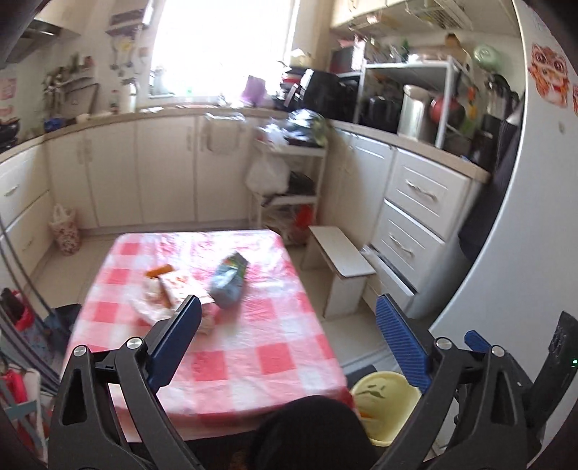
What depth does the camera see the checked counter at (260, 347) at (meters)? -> About 0.345 m from the camera.
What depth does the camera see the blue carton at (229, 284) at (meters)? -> About 0.405 m from the camera.
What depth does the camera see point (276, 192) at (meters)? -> About 1.133 m from the camera.
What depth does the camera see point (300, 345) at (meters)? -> About 0.357 m from the camera.
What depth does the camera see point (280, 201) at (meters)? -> About 1.170 m from the camera.
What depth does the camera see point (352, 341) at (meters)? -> About 0.828 m from the camera.
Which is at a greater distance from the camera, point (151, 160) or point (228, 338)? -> Point (151, 160), by depth.
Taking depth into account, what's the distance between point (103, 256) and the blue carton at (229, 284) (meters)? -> About 1.187 m.
